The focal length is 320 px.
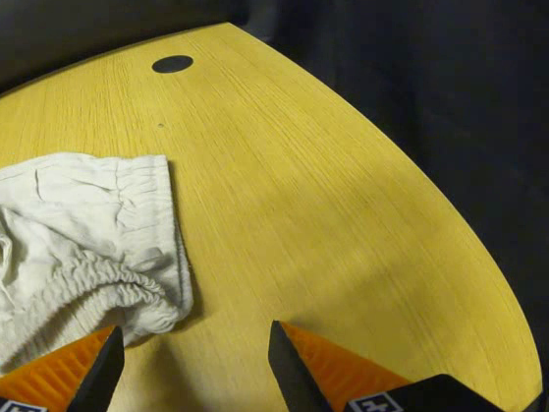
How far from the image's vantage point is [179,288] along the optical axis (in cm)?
16.0

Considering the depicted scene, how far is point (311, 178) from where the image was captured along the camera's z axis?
0.225 m

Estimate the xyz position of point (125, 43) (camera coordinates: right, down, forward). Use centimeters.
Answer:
(-21.3, -29.0, 38.9)

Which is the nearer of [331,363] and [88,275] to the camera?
[331,363]

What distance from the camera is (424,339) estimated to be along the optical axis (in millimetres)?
155

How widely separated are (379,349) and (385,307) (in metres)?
0.028

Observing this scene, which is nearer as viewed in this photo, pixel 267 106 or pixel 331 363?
pixel 331 363

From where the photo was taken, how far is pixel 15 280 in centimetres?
14.0

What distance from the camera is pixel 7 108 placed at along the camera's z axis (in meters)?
0.301

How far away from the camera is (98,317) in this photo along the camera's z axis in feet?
0.436

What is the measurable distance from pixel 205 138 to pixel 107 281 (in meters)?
0.161

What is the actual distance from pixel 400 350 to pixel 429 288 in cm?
4.6

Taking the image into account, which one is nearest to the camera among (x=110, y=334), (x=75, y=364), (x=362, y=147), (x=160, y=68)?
(x=75, y=364)

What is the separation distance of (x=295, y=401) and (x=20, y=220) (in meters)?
0.208

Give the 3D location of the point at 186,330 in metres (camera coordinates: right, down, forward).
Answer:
(-0.044, 0.077, 0.154)

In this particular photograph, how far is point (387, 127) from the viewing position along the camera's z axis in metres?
0.614

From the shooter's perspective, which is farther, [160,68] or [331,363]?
[160,68]

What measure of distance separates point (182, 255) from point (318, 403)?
12.5 cm

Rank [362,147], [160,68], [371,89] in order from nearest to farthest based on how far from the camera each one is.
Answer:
[362,147], [160,68], [371,89]

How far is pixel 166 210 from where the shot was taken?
190 mm

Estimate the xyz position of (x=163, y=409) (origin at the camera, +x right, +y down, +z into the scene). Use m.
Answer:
(-0.048, 0.120, 0.124)

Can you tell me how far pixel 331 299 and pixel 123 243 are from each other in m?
0.130

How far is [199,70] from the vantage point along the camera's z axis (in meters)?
0.333
